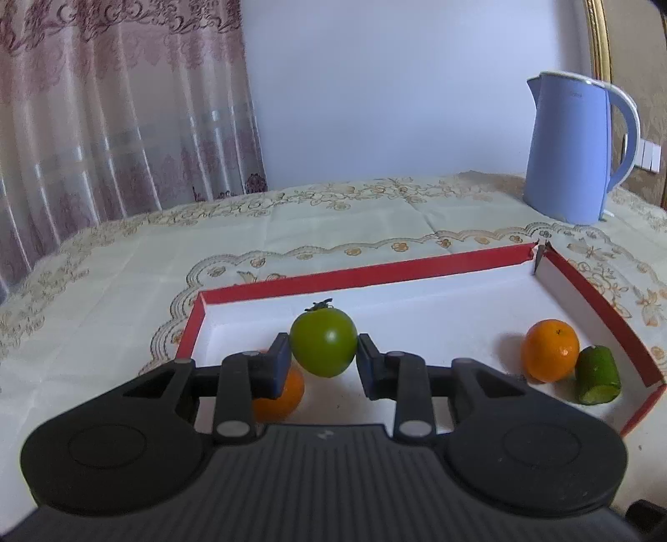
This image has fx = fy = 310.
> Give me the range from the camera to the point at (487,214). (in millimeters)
Around 389 millimeters.
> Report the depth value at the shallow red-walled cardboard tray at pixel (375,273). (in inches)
Around 9 inches.
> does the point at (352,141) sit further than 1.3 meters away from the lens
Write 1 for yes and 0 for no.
0
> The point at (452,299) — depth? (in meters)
Around 0.24 meters.
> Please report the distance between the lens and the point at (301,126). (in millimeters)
Around 1055 millimeters.
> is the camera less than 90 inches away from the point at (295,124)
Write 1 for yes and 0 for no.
1
